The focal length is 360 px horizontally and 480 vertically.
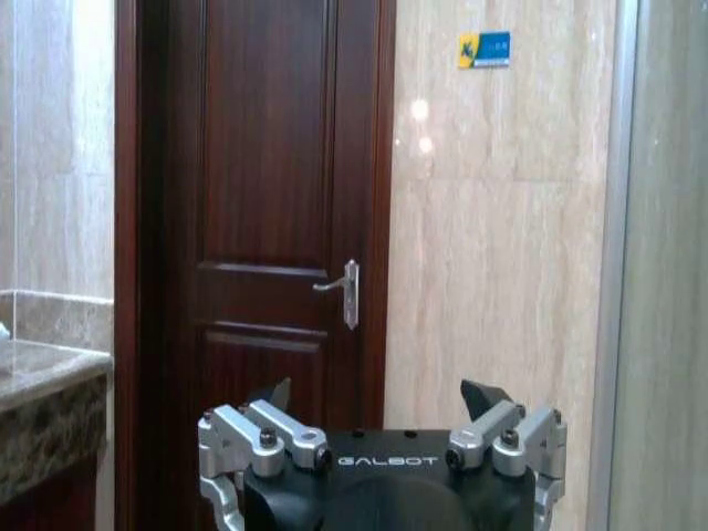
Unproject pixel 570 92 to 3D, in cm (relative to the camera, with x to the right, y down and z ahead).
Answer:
(51.8, -32.3, 88.0)

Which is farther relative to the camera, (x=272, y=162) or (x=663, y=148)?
(x=272, y=162)

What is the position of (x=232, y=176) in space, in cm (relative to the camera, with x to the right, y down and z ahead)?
(-40.0, -22.0, 114.8)

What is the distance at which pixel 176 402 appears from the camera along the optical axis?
3.941 ft

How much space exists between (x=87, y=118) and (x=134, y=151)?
0.210 metres

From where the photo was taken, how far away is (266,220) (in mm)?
1134

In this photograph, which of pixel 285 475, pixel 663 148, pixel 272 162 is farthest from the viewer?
pixel 272 162

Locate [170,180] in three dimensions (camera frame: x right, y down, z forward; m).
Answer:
(-0.619, -0.216, 1.185)

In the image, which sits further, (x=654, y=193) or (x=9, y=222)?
(x=9, y=222)

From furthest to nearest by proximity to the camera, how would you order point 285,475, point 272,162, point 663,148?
point 272,162, point 663,148, point 285,475

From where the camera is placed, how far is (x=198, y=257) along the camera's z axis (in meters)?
1.176

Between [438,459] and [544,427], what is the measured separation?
0.165 ft

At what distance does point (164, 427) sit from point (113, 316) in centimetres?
32.5

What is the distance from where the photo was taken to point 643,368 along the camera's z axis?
2.684 feet

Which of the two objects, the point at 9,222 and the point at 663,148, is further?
the point at 9,222

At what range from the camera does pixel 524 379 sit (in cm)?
90.9

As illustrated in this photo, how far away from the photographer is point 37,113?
1157 mm

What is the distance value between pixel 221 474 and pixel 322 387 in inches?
39.41

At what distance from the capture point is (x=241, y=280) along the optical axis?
3.783ft

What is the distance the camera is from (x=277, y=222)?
1128 millimetres

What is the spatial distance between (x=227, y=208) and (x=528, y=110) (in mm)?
895

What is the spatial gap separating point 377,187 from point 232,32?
630 millimetres

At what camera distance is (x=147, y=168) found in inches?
43.93
